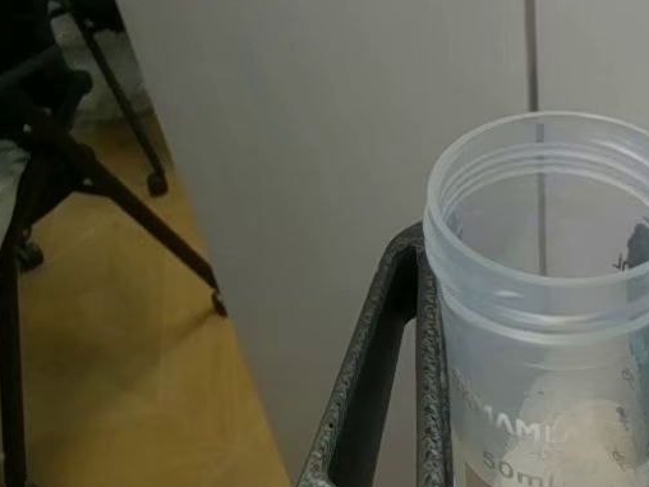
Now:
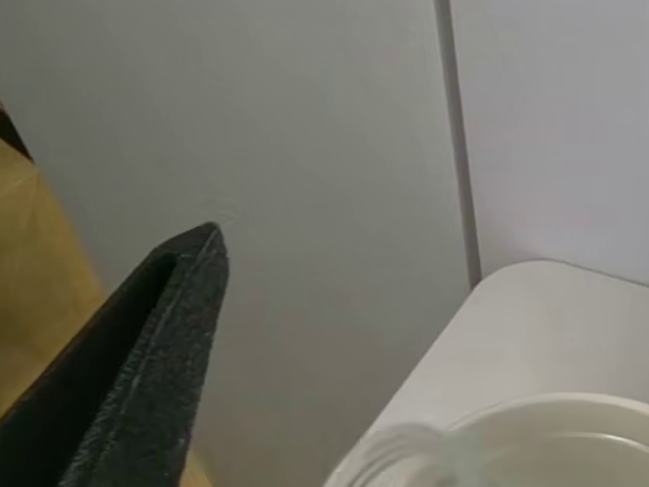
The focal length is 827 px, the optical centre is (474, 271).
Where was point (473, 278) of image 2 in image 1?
hidden
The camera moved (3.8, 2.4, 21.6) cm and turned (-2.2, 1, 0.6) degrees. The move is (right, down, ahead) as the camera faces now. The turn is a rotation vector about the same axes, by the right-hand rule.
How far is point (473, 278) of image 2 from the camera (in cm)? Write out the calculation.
Same point in image 1: hidden, so can't triangulate
Estimated depth ≈ 40.7 cm
